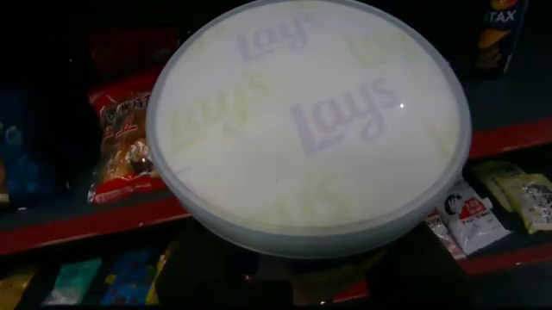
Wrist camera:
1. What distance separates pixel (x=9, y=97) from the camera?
20 in
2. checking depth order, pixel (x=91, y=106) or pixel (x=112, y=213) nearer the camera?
pixel (x=112, y=213)
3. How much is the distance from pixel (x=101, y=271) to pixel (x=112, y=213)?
22 in
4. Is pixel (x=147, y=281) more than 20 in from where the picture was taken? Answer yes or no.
yes
